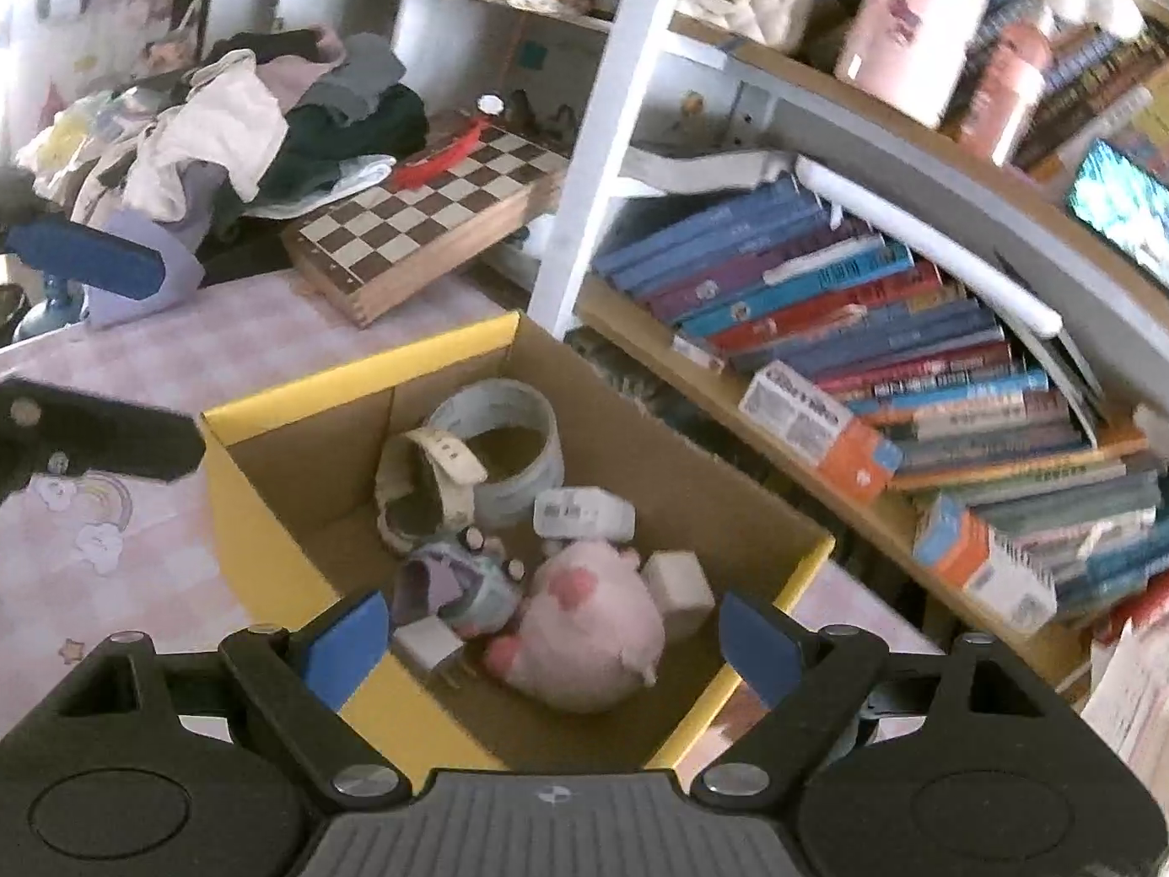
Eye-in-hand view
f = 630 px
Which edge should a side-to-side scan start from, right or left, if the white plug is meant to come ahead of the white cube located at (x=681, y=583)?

left

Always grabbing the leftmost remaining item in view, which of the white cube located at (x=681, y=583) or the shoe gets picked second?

the white cube

